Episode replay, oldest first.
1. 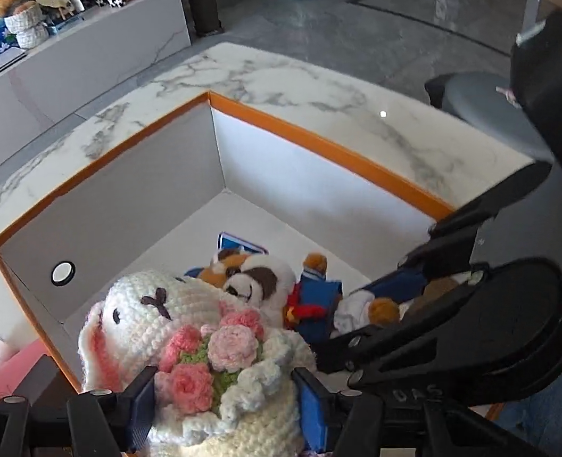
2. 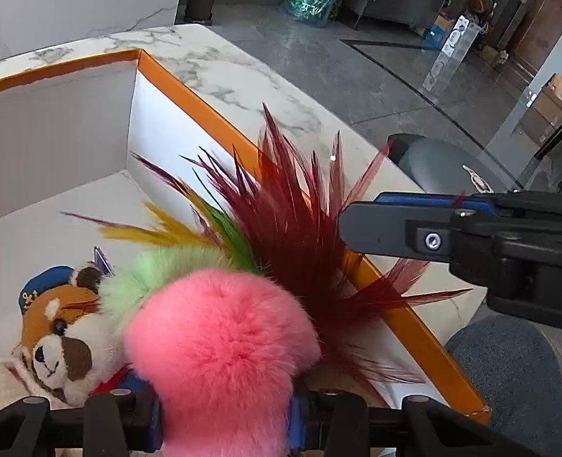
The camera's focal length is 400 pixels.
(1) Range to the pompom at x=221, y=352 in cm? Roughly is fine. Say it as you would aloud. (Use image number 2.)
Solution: Ten centimetres
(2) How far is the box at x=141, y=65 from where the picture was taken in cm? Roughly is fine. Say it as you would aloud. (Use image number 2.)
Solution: Twenty-four centimetres
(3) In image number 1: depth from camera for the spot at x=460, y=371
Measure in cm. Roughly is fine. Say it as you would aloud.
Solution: Ten centimetres
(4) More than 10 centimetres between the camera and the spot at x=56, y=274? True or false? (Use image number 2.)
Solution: True
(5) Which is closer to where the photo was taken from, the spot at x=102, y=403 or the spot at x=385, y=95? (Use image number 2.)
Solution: The spot at x=102, y=403
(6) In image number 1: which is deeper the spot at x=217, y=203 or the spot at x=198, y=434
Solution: The spot at x=217, y=203
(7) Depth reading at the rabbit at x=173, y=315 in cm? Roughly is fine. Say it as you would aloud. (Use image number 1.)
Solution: Thirteen centimetres
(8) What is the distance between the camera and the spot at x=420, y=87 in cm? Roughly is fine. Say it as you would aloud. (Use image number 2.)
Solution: Two hundred three centimetres
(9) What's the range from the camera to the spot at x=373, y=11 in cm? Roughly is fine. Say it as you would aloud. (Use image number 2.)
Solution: Two hundred thirty-one centimetres
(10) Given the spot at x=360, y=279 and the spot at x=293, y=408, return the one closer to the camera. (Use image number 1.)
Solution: The spot at x=293, y=408
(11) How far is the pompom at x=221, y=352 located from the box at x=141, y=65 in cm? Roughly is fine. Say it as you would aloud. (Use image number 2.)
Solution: Twenty-one centimetres
